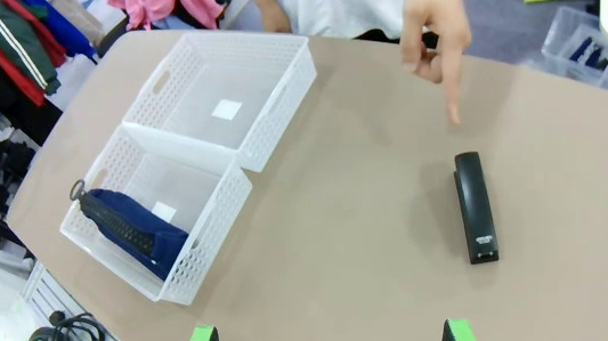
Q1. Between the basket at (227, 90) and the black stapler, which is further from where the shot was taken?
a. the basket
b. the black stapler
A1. a

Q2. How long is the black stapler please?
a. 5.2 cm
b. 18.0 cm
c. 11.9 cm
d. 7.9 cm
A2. c

